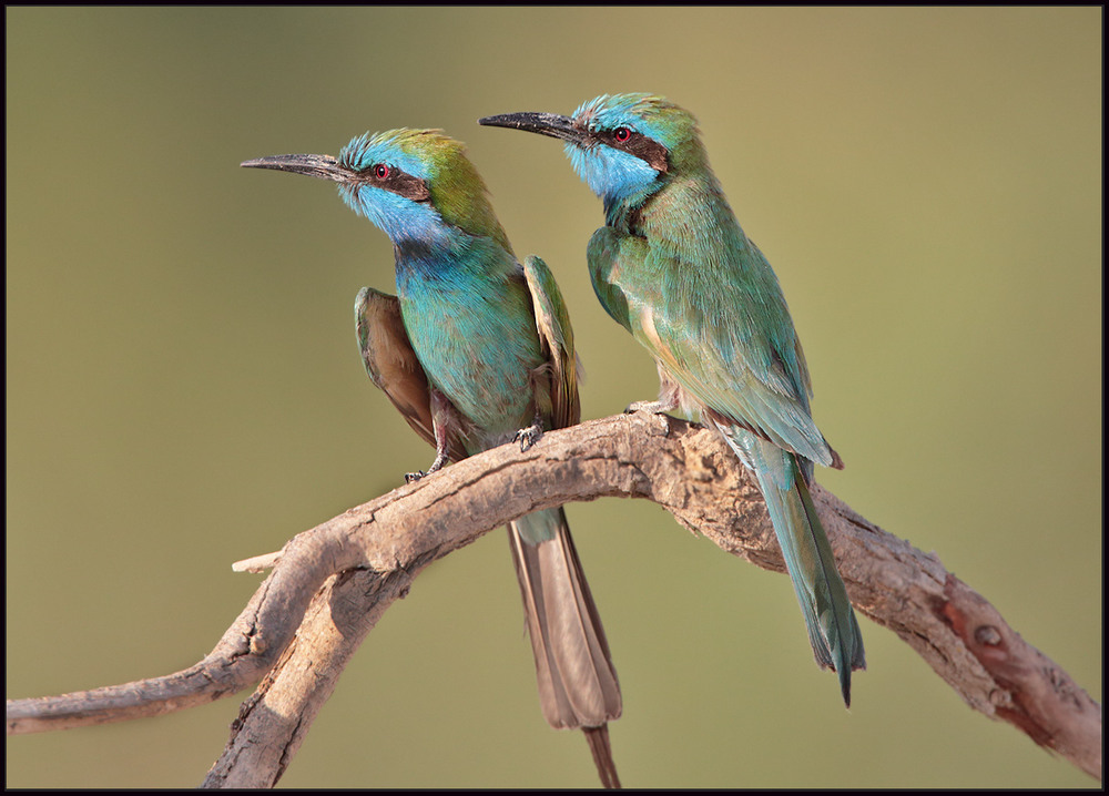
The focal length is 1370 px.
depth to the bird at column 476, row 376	33.2 centimeters.
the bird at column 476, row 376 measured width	4.6 centimeters.
